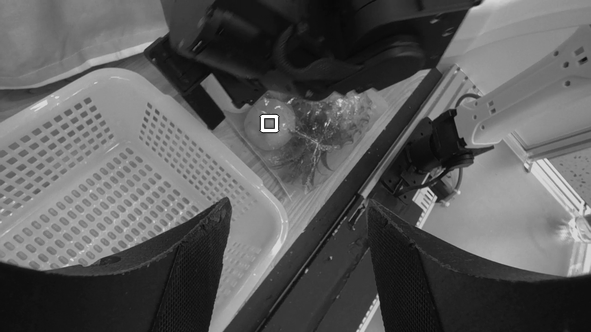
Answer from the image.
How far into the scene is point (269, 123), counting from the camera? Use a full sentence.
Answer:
Measured from the camera, point (269, 123) is 406 mm away.
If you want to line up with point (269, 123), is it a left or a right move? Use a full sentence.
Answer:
With respect to the fingers, point (269, 123) is located on the left.
